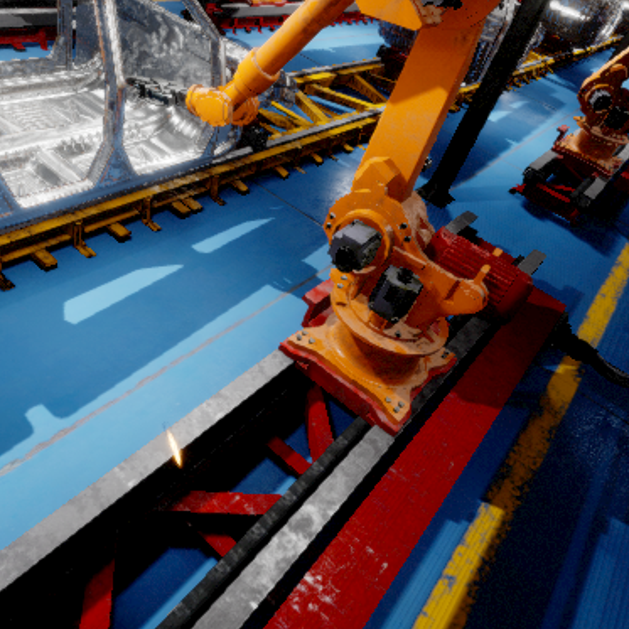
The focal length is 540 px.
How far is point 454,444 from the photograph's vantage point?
8.80 feet

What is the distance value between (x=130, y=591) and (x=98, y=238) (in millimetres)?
2606

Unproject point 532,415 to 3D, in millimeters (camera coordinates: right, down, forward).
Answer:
(1527, 732, 4019)

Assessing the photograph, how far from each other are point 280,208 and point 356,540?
141 inches

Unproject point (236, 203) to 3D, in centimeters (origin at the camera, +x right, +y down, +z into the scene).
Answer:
(-73, -101, 494)

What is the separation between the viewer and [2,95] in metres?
4.28

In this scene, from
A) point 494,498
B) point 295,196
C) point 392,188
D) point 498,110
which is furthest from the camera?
point 498,110

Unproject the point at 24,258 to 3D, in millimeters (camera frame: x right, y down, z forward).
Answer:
(-1997, -383, 3528)

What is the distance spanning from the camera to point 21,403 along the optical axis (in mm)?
2712

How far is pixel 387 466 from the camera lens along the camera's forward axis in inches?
127

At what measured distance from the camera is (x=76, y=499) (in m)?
2.06

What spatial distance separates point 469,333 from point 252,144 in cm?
271

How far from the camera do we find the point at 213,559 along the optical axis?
2.46 metres

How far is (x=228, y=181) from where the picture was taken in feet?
16.5

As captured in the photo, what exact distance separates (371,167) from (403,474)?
1.48m

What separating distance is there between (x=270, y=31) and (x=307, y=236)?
20.3 feet

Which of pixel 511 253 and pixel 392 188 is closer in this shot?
pixel 392 188

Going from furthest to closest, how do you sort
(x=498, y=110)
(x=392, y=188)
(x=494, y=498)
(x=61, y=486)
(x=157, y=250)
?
(x=498, y=110) → (x=157, y=250) → (x=494, y=498) → (x=392, y=188) → (x=61, y=486)

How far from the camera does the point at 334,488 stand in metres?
2.53

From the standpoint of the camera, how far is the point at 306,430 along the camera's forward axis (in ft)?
10.6

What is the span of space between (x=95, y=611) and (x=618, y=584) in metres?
2.83

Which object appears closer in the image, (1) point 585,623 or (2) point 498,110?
(1) point 585,623

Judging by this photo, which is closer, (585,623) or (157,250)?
(585,623)
